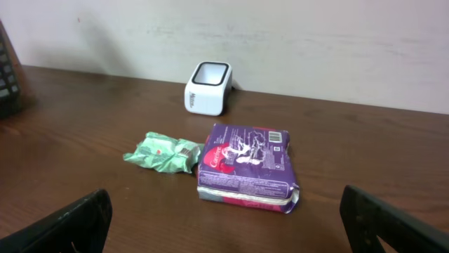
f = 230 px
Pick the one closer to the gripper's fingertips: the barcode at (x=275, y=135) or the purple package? the purple package
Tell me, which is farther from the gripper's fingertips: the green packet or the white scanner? the white scanner
